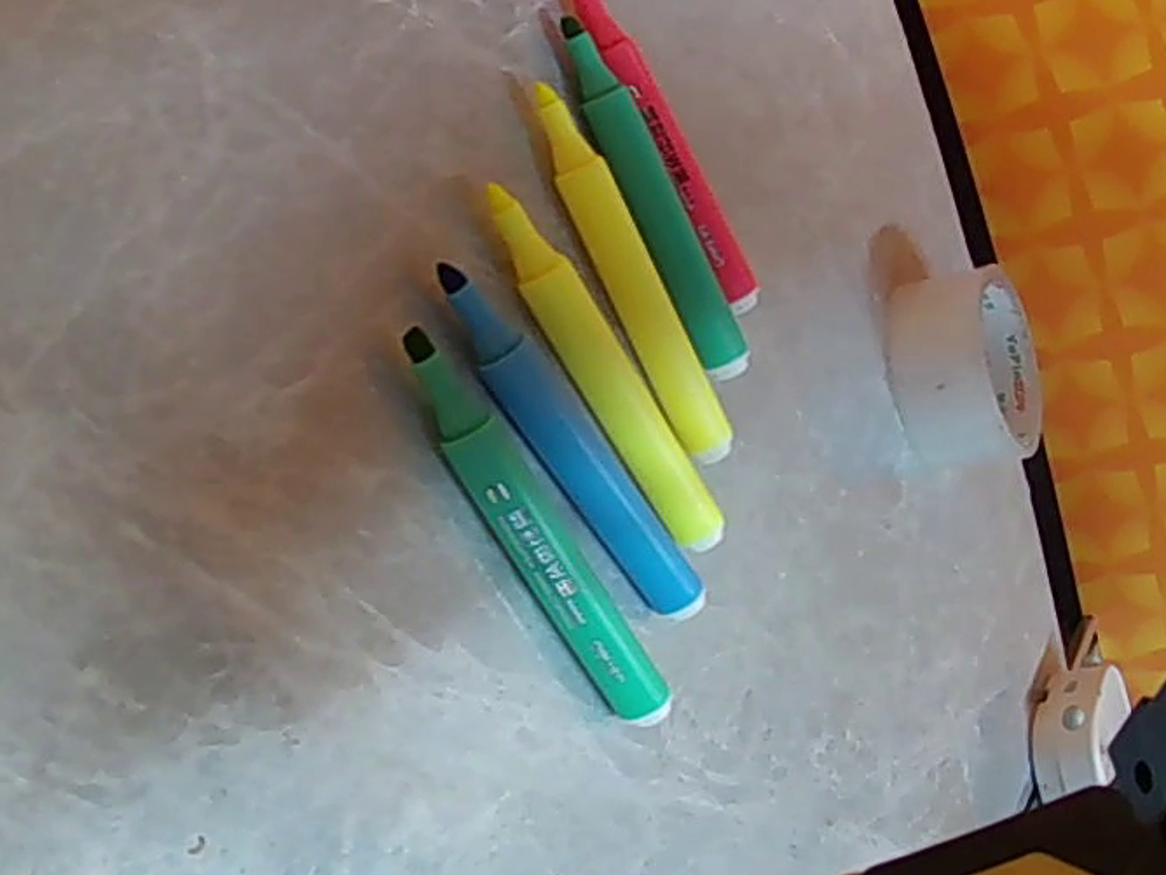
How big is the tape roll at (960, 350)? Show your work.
Physical span ≈ 8.3 cm
Opposite edges: (947, 275), (977, 459)
Span in pixels = √((977 - 947)² + (459 - 275)²) = 186 px
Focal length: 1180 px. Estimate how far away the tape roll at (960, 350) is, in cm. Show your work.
Depth = focal length × physical span / span in pixels = 1180 × 8.3 / 186 = 52.7 cm
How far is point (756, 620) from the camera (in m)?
0.376
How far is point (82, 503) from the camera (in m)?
0.189
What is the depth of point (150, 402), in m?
0.207
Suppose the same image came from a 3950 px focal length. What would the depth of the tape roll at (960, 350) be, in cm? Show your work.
Depth = focal length × physical span / span in pixels = 3950 × 8.3 / 186 = 176.3 cm
